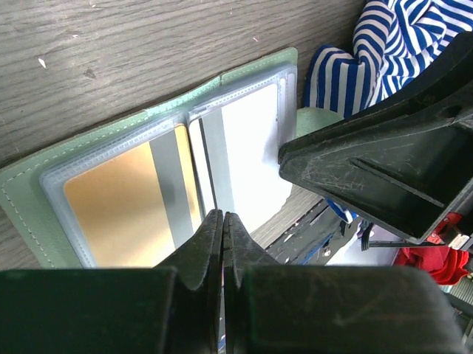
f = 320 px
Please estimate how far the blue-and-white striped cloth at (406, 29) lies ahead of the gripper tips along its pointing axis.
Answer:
15.0 centimetres along the approach axis.
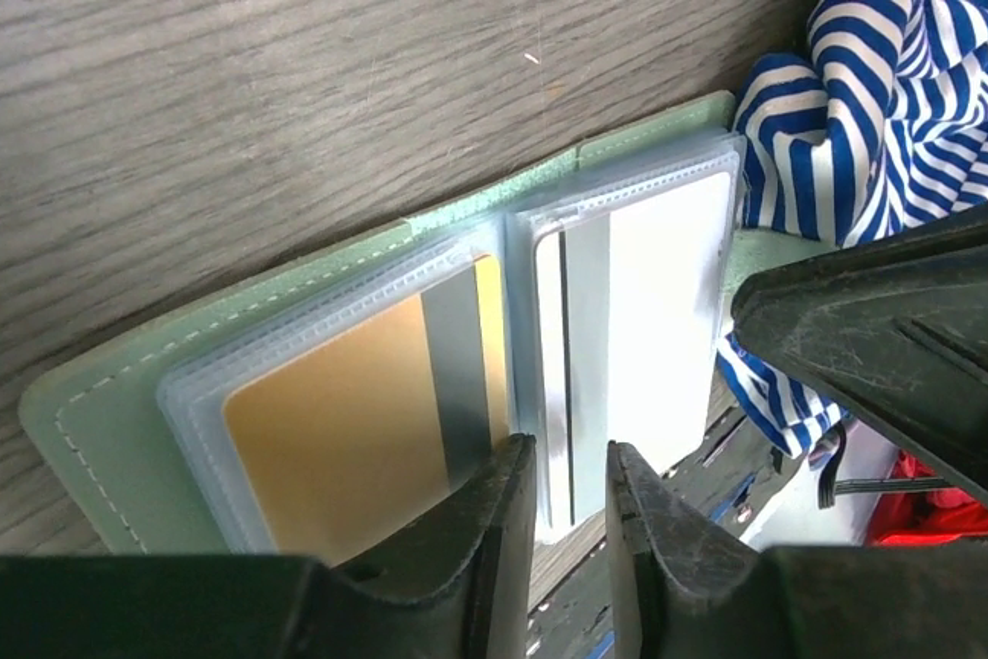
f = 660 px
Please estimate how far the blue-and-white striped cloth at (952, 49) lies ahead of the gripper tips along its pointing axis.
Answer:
12.5 centimetres along the approach axis.
